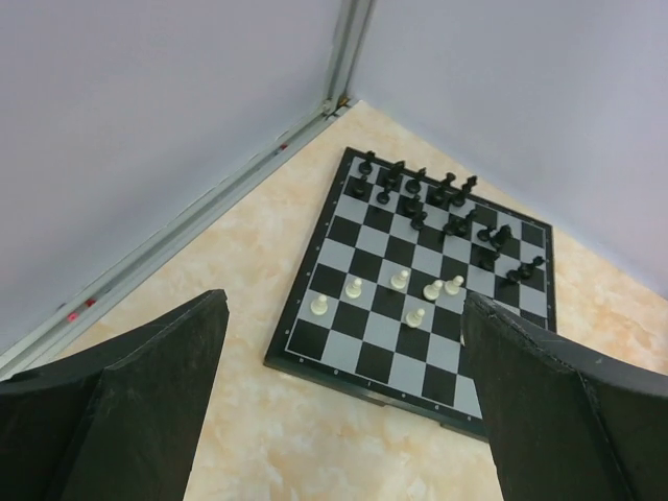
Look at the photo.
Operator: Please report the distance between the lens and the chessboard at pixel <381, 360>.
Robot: About 37.0 centimeters
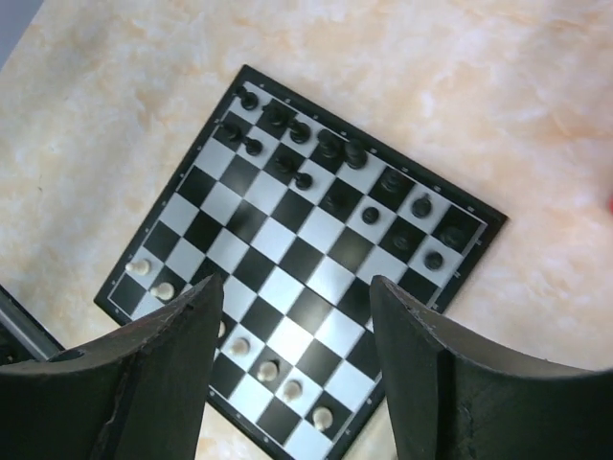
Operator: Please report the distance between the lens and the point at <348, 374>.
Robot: About 31.9 centimeters
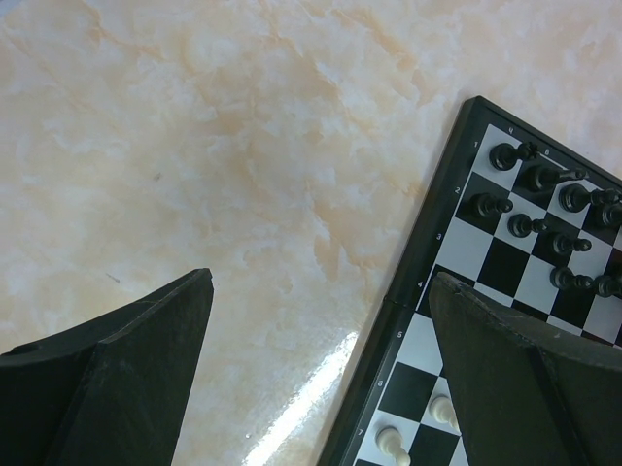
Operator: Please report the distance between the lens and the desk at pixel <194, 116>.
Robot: About 21.4 centimeters
